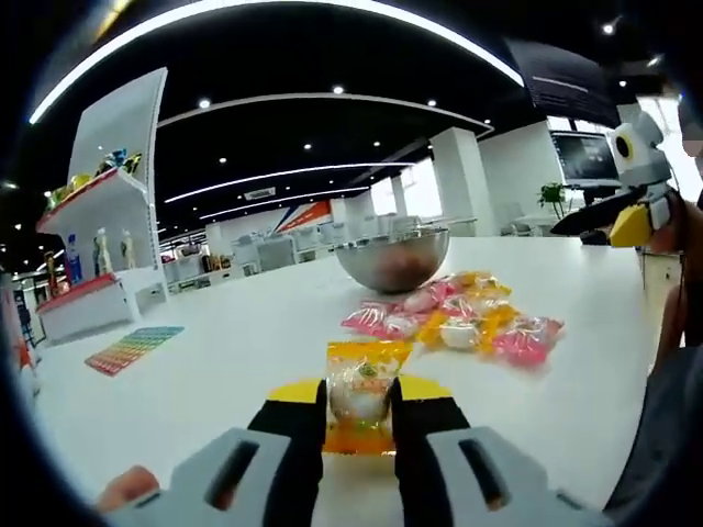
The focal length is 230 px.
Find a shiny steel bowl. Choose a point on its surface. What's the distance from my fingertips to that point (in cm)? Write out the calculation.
Where the fingertips would meet: at (355, 357), depth ≈ 12.4 cm
Shiny steel bowl: at (397, 264), depth ≈ 31.3 cm
Ahead = object depth − fingertip depth = 31.3 − 12.4 = 18.9 cm
Right of the fingertips ≈ 5.3 cm
Down from the fingertips ≈ -5.6 cm
Straight-line distance = √(ahead² + right² + down²) = √(18.9² + 5.3² + (-5.6)²) = 20.4 cm
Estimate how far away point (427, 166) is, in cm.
508.9
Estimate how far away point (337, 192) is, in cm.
607.4
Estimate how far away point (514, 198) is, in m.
3.971
